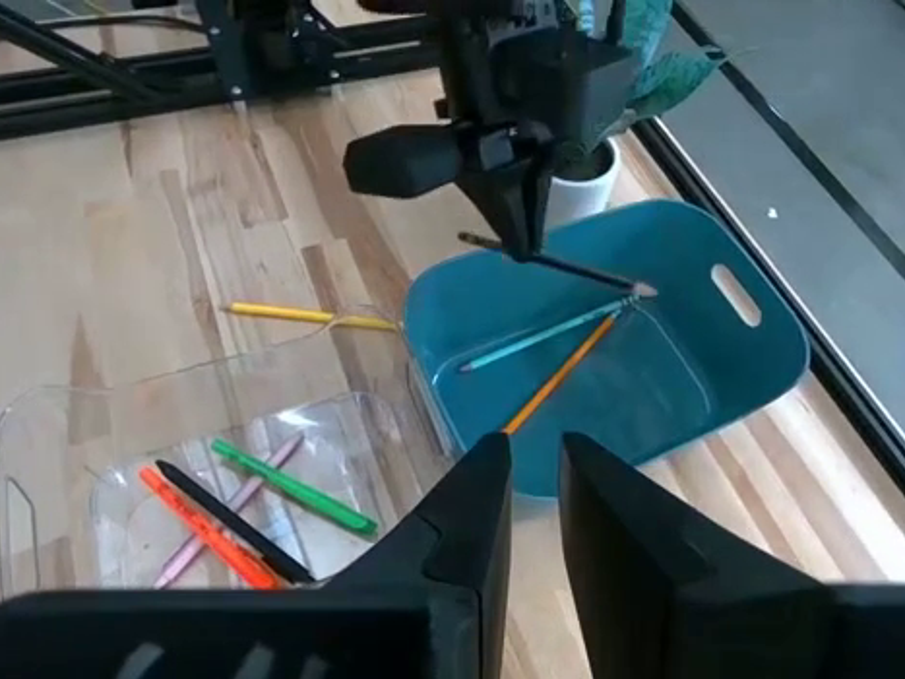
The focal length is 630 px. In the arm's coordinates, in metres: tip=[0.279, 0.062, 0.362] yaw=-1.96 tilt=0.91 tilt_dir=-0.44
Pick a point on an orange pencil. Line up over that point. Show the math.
Orange pencil: pixel (235, 555)
Going straight down, the gripper lands at: (457, 665)
Error right in the image ≈ -0.161 m
Error up in the image ≈ 0.067 m
Image right, in the arm's axes = (cos(yaw), sin(yaw)) = (cos(-1.96), sin(-1.96)) = (-0.379, -0.925)
Image up, in the arm's axes = (-sin(yaw), cos(yaw)) = (0.925, -0.379)
Move = error right * image right + error up * image up = -0.161 * (-0.379, -0.925) + 0.067 * (0.925, -0.379) = (0.123, 0.124) m
New position = tip + move = (0.279, 0.062) + (0.123, 0.124) = (0.402, 0.186) m
Distance to move = sqrt(0.123^2 + 0.124^2) = 0.175 m
Lined up already (within 0.02 m)? 0.175 >= 0.02, so no
